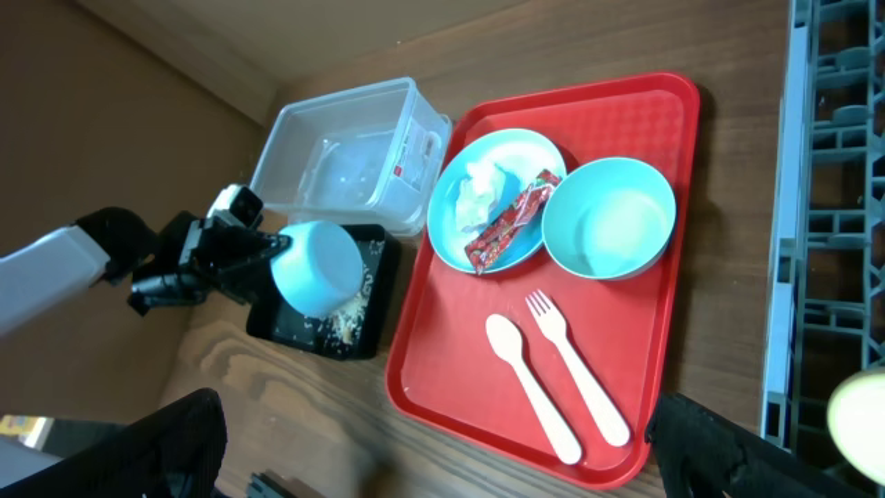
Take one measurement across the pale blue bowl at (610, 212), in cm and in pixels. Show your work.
Actual span ≈ 11.5 cm
Opposite edges: (609, 158), (609, 278)
Apparent span = 278 - 158 = 120 px
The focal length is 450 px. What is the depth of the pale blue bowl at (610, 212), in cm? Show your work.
Distance = focal length × actual span / apparent span = 450 × 11.5 / 120 = 43.1 cm
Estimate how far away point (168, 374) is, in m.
0.889
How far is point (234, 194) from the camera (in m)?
0.538
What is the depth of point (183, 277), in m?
0.490
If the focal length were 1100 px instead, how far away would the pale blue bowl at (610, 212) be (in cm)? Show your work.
Distance = focal length × actual span / apparent span = 1100 × 11.5 / 120 = 105.4 cm
